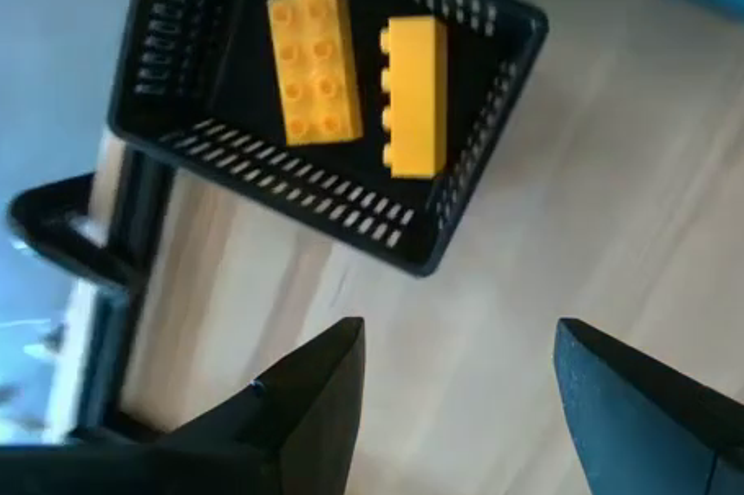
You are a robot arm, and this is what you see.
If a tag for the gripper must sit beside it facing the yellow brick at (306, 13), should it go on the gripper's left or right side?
left
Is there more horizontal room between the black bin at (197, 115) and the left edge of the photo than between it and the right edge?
no
